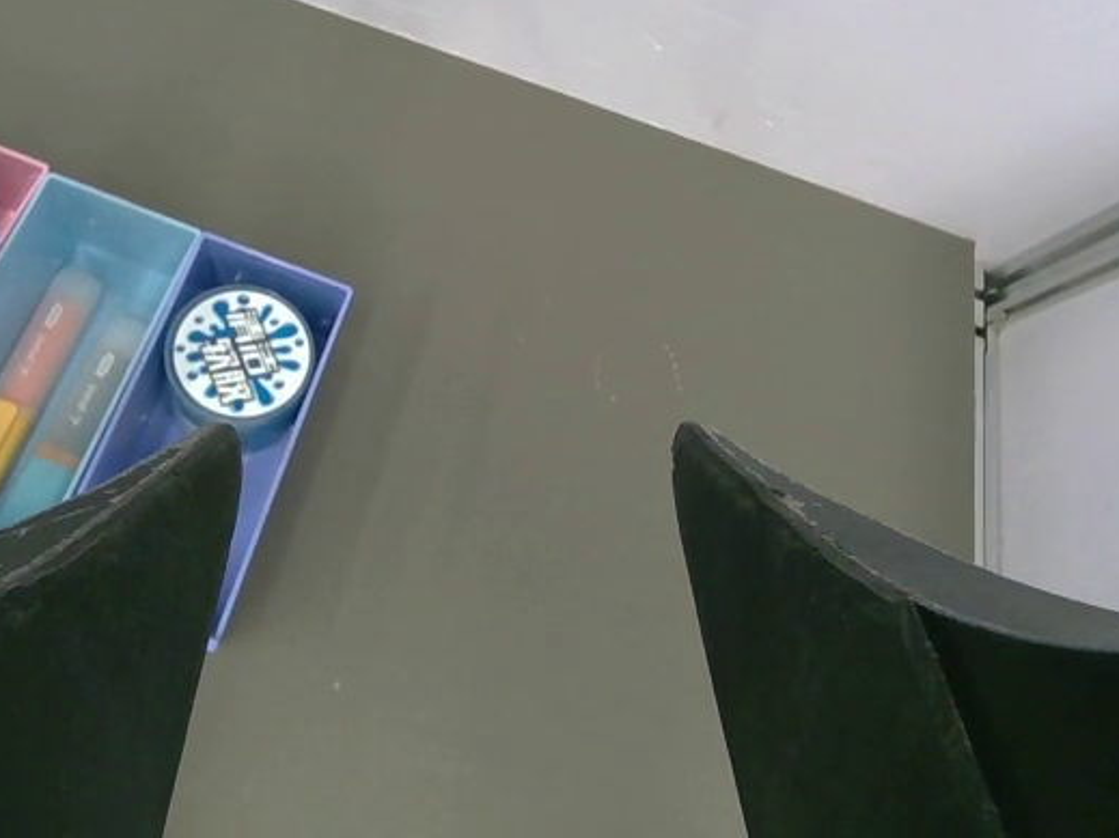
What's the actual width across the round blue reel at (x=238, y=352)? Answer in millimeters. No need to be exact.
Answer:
63 mm
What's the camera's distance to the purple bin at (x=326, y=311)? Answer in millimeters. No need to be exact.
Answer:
409 mm
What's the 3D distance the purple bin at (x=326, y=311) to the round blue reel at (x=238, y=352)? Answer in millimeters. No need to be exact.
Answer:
54 mm
